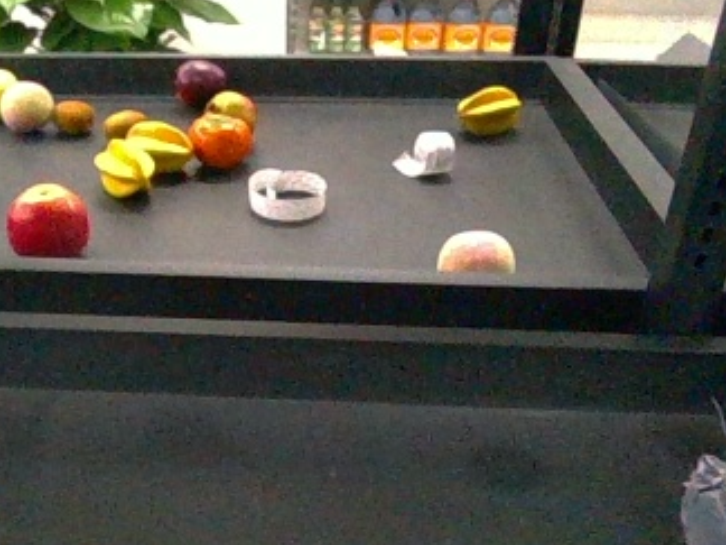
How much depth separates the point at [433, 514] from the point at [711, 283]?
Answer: 15.9 centimetres.
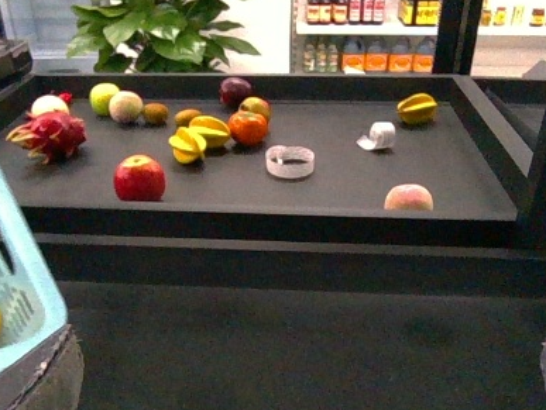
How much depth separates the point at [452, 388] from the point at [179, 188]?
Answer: 42.2 centimetres.
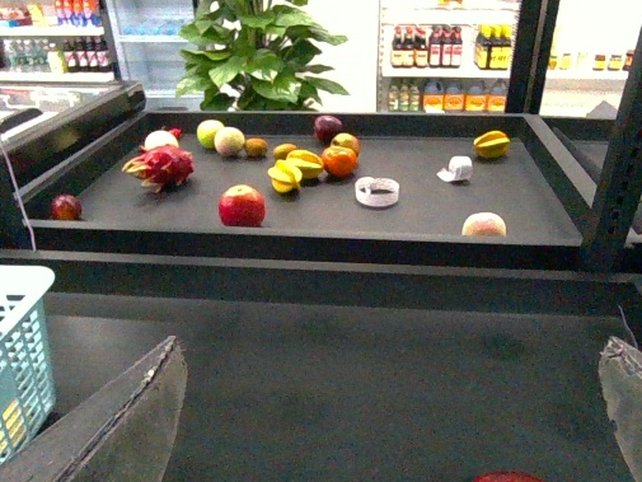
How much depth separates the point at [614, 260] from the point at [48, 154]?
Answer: 41.1 centimetres.
